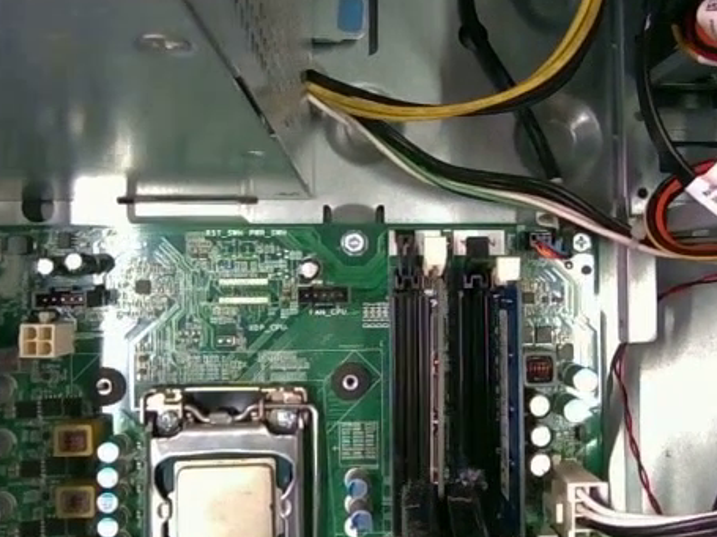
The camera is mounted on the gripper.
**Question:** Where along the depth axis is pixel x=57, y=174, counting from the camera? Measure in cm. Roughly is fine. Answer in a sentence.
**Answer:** Relative to the camera, pixel x=57, y=174 sits at a depth of 16 cm.

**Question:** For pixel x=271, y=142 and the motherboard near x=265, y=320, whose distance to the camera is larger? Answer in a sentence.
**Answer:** Of pixel x=271, y=142 and the motherboard near x=265, y=320, the one farther from the camera is the motherboard near x=265, y=320.

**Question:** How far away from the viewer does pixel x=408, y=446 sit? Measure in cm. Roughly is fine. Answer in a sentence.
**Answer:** In this image, the depth of pixel x=408, y=446 is roughly 19 cm.

